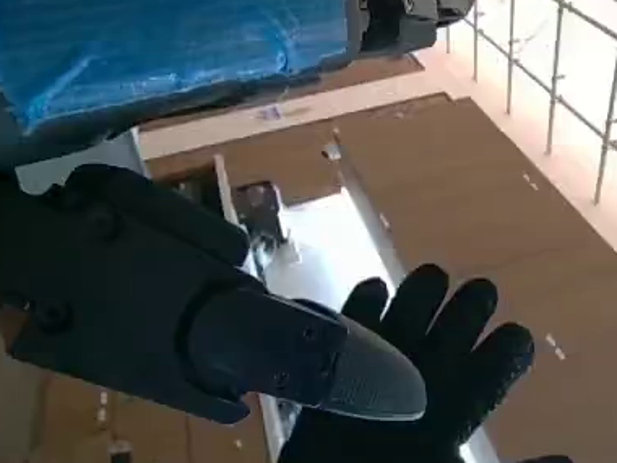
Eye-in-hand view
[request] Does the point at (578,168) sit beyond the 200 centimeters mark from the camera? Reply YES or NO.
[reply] YES.
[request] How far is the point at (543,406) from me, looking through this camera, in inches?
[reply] Roughly 83 inches.
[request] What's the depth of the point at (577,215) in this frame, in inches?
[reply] Looks like 109 inches.
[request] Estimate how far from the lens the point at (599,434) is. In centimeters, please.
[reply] The point at (599,434) sits about 199 centimeters away.
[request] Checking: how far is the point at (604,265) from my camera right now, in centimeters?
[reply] Approximately 253 centimeters.
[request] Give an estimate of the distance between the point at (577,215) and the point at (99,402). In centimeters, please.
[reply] approx 213 centimeters
